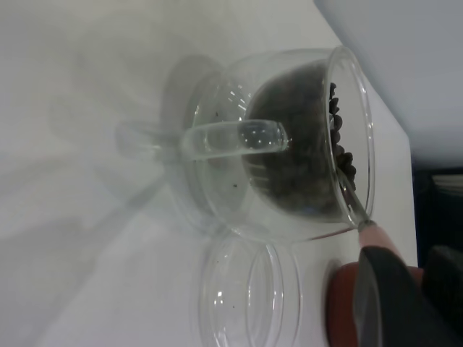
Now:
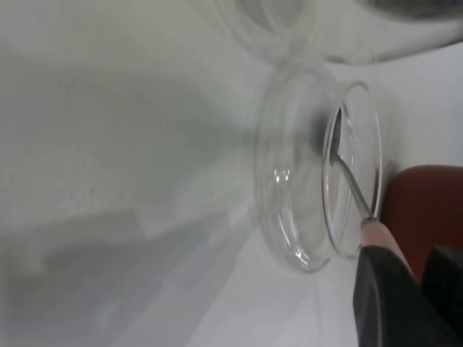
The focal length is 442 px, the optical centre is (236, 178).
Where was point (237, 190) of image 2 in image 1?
[208, 332]
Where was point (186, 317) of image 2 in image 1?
out of view
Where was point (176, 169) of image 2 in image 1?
[167, 334]
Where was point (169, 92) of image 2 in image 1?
[161, 287]
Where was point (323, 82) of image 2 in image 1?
[265, 229]
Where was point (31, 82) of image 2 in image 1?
[90, 317]
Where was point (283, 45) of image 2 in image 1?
[233, 219]
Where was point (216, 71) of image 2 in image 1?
[190, 259]
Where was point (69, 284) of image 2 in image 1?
out of view
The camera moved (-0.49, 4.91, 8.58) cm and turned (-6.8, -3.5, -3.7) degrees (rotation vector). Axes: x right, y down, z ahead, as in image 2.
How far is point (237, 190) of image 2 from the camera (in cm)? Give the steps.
In image 1: (208, 332)
Lens distortion: small
Corrected for the turn = (208, 332) rotated by (6.8, 3.5, 3.7) degrees = (228, 274)
Shift in y = 274 - 190 = 84 px
Pixels from centre = 274 - 178 = 96 px
Depth = (focal length × move down - pixels from centre × move ahead) / shift = (442 × 4.91 - 96 × 8.58) / 84 = (2170.22 - 823.68) / 84 = 1346.54 / 84 = 16.0 cm
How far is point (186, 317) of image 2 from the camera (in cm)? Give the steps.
In image 1: out of view, so can't triangulate
Depth by eye ≈ 14.1 cm
